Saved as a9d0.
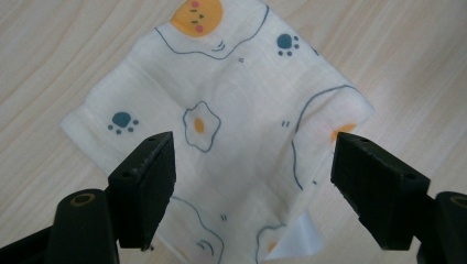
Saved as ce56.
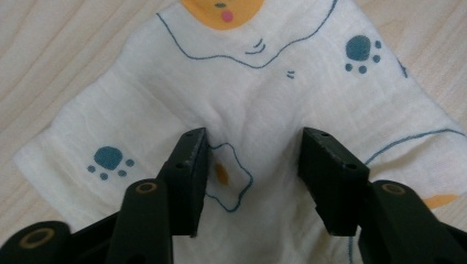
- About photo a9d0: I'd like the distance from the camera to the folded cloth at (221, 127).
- 14.6 centimeters
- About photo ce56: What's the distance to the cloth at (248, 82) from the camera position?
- 9.2 centimeters
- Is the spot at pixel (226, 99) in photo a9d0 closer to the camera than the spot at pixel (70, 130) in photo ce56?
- No
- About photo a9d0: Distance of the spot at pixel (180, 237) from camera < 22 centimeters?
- Yes
